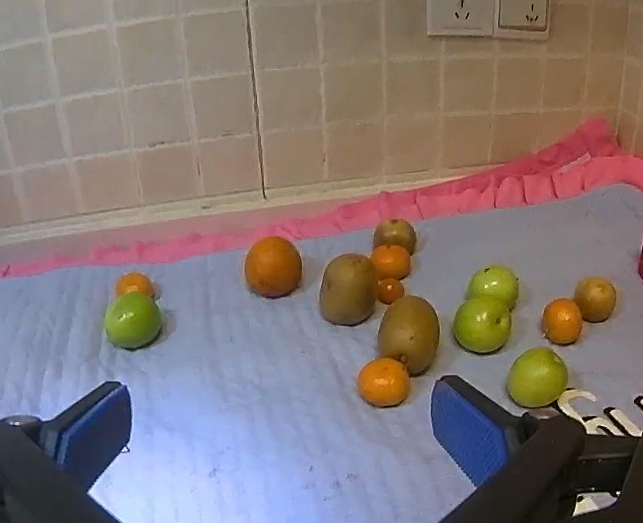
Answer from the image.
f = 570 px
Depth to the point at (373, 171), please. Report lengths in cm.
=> 71 cm
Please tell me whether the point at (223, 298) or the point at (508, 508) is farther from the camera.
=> The point at (223, 298)
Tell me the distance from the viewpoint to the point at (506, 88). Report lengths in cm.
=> 69 cm
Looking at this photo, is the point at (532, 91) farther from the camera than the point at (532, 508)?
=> Yes
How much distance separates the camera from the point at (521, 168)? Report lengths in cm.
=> 73 cm
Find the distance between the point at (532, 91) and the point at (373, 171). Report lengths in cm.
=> 24 cm
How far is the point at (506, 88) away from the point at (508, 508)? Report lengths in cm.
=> 70 cm
